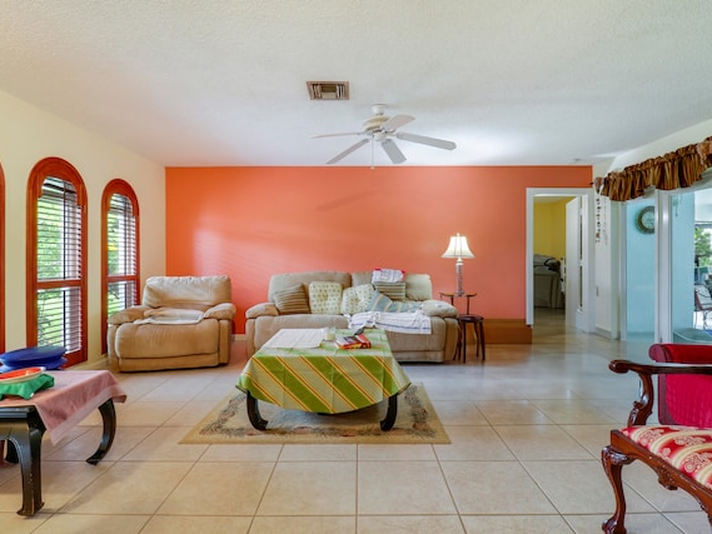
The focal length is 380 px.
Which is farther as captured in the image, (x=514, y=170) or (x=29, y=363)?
(x=514, y=170)

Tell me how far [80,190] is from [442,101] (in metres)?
3.52

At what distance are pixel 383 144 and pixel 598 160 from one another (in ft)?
11.2

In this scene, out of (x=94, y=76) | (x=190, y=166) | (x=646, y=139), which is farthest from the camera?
(x=190, y=166)

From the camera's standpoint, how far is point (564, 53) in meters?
2.34

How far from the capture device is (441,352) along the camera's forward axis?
401 cm

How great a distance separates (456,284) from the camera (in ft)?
17.4

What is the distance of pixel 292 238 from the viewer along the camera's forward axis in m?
5.24

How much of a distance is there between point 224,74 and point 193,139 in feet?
5.36

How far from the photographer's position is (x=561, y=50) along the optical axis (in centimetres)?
232

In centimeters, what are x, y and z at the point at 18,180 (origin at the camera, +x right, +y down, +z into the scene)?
(-271, -69, 304)

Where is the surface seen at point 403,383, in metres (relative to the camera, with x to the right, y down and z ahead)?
(0.31, 0.76, 2.47)

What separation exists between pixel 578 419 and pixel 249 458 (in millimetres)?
2195

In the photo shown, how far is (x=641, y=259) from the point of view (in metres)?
4.87

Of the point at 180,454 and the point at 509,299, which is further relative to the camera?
the point at 509,299

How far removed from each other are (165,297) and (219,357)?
1.07 m

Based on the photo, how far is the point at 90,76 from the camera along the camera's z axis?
8.70ft

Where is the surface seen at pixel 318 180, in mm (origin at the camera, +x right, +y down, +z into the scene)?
(-514, -1181, 5215)

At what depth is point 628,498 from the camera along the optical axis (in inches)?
70.1

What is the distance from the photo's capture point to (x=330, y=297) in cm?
455

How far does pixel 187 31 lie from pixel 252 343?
2.96 m

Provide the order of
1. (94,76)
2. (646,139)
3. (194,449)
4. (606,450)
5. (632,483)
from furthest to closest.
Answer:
(646,139) → (94,76) → (194,449) → (632,483) → (606,450)

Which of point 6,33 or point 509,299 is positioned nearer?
point 6,33
